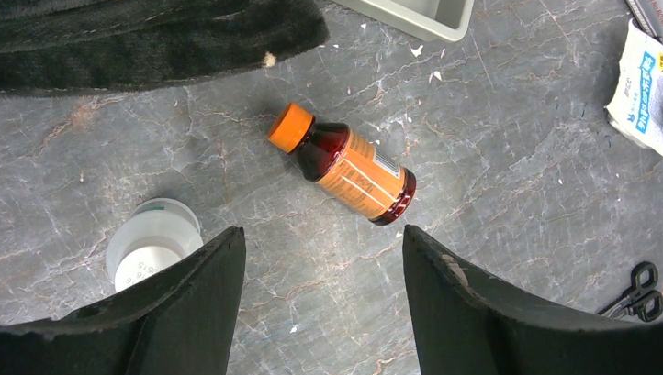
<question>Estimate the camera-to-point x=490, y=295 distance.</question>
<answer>Around 82 mm</answer>
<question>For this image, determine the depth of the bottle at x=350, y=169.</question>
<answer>Around 246 mm</answer>
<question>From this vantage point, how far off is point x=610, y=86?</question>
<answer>Around 368 mm</answer>
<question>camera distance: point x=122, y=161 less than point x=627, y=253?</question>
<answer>Yes</answer>
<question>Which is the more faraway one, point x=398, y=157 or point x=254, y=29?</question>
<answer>Point x=398, y=157</answer>
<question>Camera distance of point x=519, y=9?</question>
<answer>Around 326 mm</answer>
